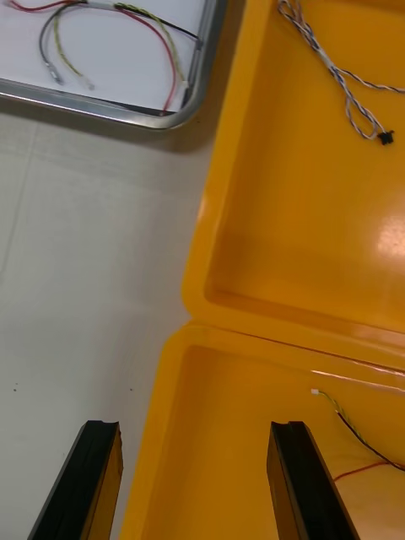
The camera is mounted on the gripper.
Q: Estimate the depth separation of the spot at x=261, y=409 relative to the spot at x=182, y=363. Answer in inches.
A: around 2.4 inches
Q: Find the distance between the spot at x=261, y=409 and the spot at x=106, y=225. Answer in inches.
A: around 8.5 inches
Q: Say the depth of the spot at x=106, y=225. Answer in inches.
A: around 11.8 inches
